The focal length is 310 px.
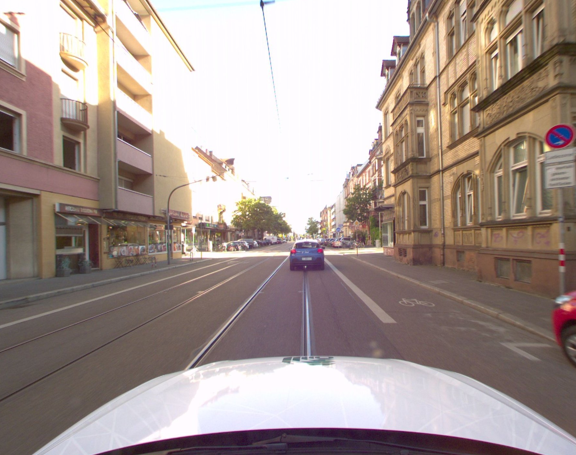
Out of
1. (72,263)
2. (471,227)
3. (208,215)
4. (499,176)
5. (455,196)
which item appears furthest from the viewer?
(208,215)

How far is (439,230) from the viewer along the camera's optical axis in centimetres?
1503

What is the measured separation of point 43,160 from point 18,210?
7.77 ft

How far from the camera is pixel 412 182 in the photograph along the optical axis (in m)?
16.1

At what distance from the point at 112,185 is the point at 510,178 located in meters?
18.2

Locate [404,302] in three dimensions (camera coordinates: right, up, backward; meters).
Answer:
(2.80, -1.76, -7.30)

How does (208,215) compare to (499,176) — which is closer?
(499,176)

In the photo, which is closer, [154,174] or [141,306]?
[141,306]

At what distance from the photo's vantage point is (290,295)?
838 centimetres

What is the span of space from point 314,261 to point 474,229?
6.78 meters

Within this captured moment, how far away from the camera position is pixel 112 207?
1764cm

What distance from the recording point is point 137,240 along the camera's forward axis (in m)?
22.4

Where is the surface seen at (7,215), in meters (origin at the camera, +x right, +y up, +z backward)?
(-11.13, 0.44, -13.15)

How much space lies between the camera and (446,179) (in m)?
14.5

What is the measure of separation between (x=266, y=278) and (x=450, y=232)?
28.8ft

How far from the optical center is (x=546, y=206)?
24.6 ft

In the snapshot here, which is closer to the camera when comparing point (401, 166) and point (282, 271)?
point (282, 271)

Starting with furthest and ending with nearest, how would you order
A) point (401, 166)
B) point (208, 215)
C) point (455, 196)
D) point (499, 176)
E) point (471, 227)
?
point (208, 215) → point (401, 166) → point (455, 196) → point (471, 227) → point (499, 176)

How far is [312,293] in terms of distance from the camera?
862 cm

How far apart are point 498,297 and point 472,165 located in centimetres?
704

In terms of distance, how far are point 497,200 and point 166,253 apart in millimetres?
23088

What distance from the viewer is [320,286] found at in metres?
9.97

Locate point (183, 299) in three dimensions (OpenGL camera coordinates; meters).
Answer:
(-2.75, -1.91, -8.44)
